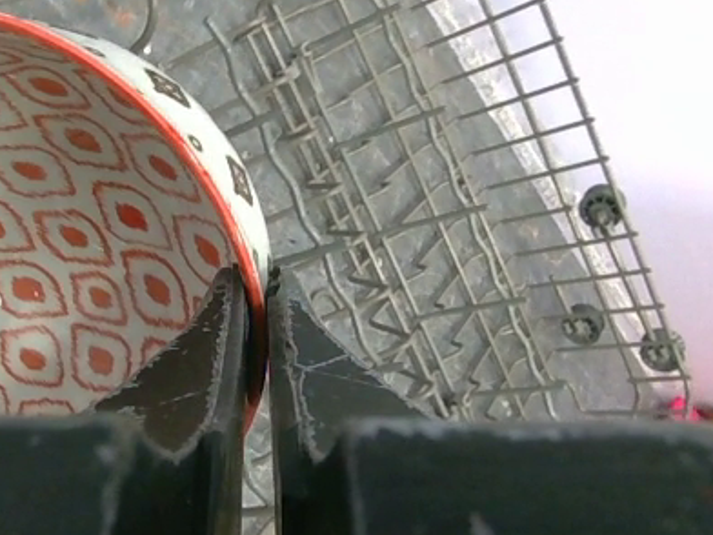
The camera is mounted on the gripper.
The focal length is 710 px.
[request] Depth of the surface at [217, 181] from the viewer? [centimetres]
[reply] 12.2
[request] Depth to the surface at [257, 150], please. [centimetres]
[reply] 36.6
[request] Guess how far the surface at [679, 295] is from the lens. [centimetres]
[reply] 70.8
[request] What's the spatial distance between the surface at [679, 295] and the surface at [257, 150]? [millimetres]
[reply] 498
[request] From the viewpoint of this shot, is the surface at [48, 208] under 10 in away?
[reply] yes
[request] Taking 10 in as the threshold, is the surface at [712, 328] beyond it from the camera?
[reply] yes
